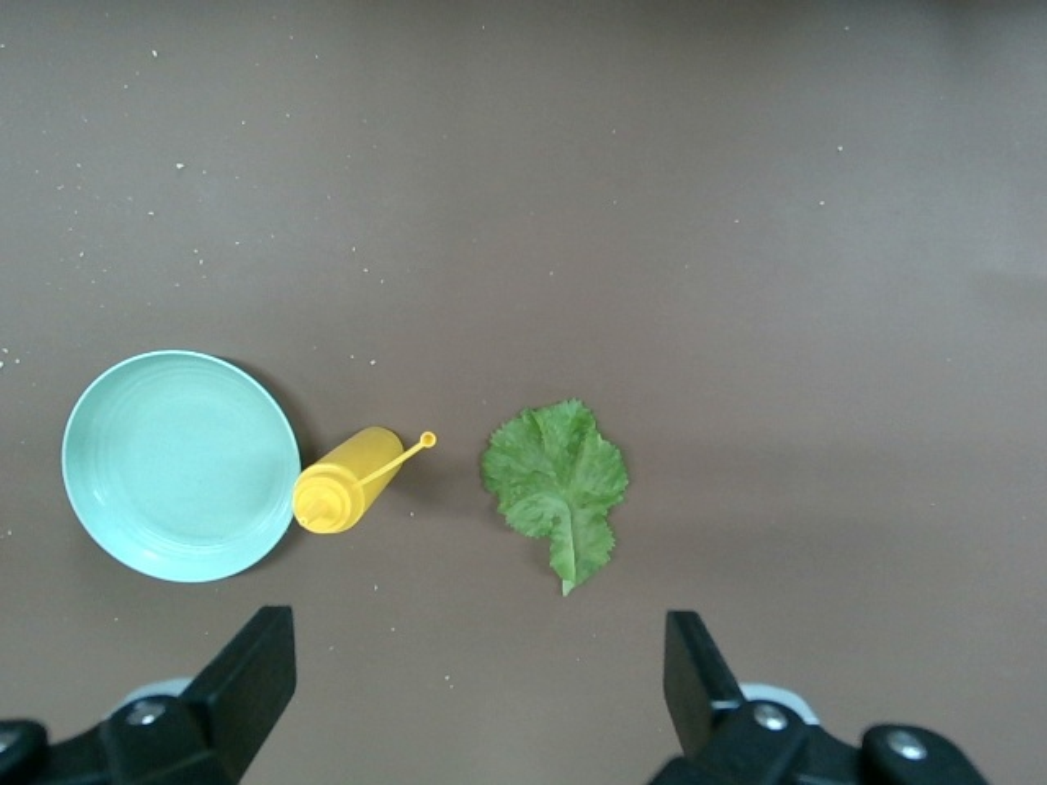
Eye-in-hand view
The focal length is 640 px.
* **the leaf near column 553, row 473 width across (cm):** 11.0
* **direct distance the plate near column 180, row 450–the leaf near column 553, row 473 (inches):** 12.7
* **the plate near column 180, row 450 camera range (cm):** 54.3
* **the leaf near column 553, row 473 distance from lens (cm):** 54.3
